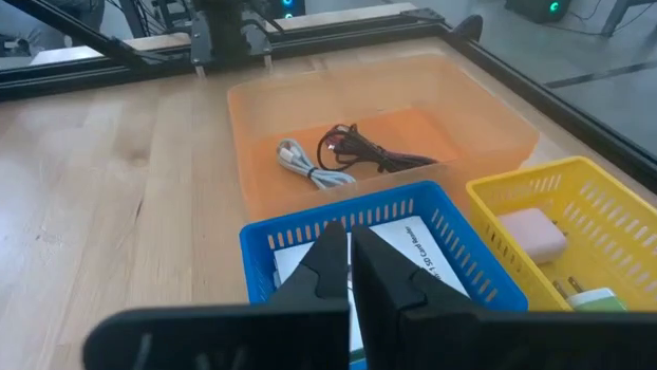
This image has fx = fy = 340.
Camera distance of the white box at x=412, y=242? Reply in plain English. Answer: Maybe 10.0 inches.
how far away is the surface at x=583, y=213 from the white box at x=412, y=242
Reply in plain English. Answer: I get 5.9 inches.
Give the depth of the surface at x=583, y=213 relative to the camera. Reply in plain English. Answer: Looks like 11.0 inches.
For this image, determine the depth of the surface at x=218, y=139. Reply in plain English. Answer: Close to 16.2 inches.
